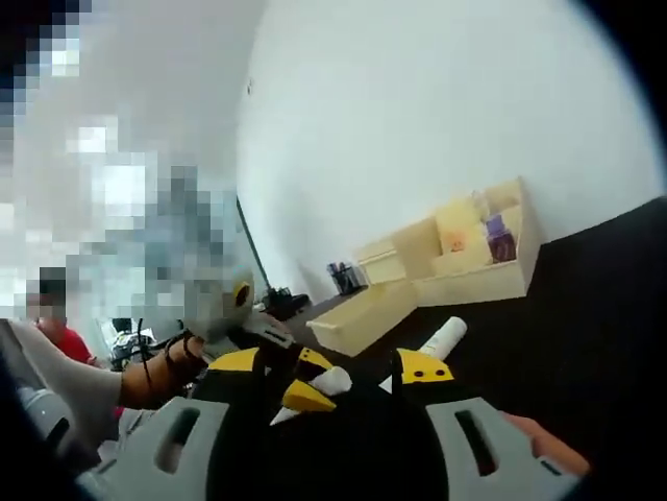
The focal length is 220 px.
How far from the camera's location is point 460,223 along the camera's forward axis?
0.377 m

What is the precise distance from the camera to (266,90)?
103.0 centimetres

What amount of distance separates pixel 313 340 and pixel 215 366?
413 millimetres

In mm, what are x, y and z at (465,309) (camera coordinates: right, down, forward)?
(198, 87, 276)

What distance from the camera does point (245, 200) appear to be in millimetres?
2326

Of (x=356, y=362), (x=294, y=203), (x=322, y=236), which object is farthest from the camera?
(x=294, y=203)

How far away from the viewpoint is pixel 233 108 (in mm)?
1524

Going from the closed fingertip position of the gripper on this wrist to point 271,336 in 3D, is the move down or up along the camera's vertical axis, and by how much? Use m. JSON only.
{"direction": "down", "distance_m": 0.038}

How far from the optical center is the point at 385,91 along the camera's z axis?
1.546ft

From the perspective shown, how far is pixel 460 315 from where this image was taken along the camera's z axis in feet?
0.879

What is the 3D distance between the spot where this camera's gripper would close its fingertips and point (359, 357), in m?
0.201

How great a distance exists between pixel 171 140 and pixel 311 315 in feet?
6.495

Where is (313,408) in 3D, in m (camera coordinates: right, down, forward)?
(-0.016, 0.139, 0.157)

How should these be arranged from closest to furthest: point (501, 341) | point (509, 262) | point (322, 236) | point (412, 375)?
point (412, 375) → point (501, 341) → point (509, 262) → point (322, 236)

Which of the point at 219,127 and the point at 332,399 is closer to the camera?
the point at 332,399

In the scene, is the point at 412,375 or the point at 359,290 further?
the point at 359,290

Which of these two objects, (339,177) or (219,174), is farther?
(219,174)

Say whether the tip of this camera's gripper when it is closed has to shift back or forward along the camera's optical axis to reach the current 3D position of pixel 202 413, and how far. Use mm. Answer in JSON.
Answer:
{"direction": "back", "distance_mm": 80}

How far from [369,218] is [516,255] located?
544mm

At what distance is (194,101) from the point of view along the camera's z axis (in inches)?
48.01

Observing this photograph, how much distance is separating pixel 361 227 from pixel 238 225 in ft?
7.725

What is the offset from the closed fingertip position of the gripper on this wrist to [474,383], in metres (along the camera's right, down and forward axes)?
(0.110, 0.058, 0.005)

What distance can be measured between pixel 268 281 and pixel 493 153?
2.701 m

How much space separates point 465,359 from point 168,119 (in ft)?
7.173

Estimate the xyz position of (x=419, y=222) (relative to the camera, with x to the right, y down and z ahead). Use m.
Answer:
(0.183, -0.058, 0.434)

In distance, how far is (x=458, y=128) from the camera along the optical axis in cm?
36.7

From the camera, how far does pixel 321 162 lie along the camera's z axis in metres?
0.851
